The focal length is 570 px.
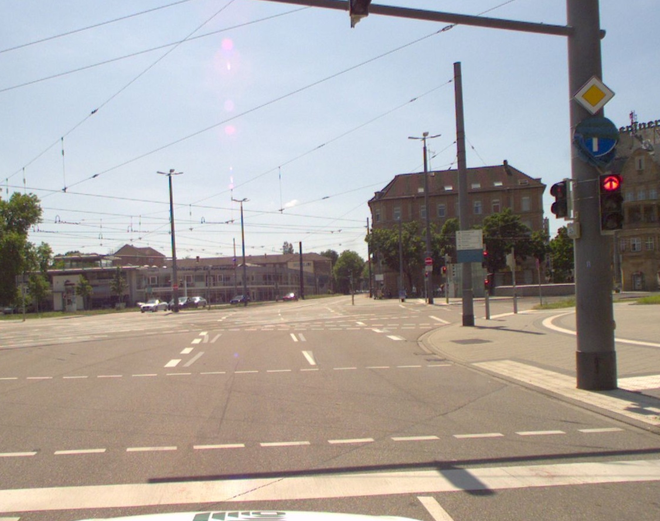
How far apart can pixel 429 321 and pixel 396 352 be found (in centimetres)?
1222

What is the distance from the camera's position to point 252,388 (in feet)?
30.4

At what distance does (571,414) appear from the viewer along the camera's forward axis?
755 centimetres

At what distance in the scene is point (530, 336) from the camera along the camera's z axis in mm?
17404

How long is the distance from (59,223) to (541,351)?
2208cm

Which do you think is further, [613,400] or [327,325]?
[327,325]

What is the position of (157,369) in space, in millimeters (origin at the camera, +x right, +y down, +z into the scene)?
(-3795, 2363, 11868)

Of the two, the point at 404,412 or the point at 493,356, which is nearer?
the point at 404,412

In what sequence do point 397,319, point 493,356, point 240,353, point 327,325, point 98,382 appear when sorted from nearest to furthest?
point 98,382
point 493,356
point 240,353
point 327,325
point 397,319

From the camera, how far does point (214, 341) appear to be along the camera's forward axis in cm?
1859

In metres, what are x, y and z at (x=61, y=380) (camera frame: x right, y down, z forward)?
(-5.18, 2.29, 10.14)

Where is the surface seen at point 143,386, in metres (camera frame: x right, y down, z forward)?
(-3.35, 2.21, 9.60)

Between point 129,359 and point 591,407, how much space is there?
10.3 metres

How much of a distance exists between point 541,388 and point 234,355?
7637 mm

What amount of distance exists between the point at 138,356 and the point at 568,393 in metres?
10.3

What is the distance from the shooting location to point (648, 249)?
284ft

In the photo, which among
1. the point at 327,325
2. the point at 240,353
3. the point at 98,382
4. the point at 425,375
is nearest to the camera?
the point at 98,382

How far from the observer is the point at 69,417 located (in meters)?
6.80

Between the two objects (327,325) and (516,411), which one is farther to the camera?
(327,325)

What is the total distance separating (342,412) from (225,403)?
1.78 metres

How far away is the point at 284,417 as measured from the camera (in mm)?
7104

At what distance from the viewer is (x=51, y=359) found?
13.9 metres

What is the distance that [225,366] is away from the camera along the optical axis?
12425 millimetres
